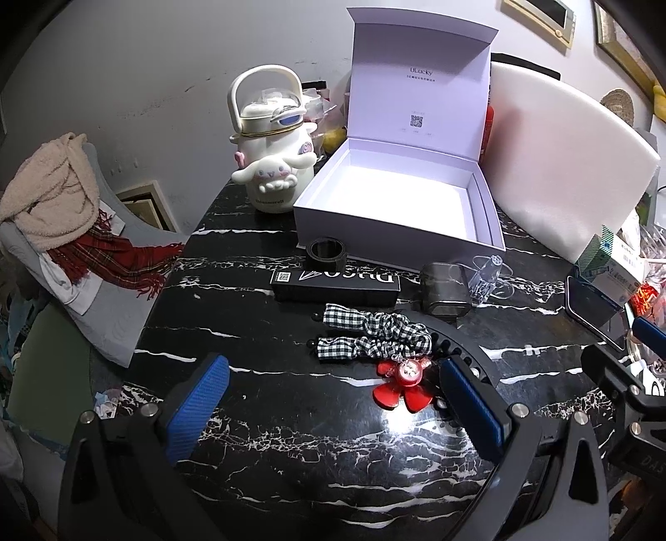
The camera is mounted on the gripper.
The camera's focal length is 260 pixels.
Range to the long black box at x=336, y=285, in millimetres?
The long black box at x=336, y=285 has a depth from the camera of 229 millimetres.
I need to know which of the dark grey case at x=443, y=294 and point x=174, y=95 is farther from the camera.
Comparing point x=174, y=95 and the dark grey case at x=443, y=294, the more distant object is point x=174, y=95.
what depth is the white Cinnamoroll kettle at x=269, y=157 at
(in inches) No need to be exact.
Along the camera's viewing axis, the white Cinnamoroll kettle at x=269, y=157 is 10 inches out.
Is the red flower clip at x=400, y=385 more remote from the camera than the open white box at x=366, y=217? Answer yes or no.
no
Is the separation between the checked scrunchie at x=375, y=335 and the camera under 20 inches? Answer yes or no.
yes
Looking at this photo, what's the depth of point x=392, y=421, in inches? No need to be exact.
The distance between the lens and point x=392, y=421 is 7 inches.
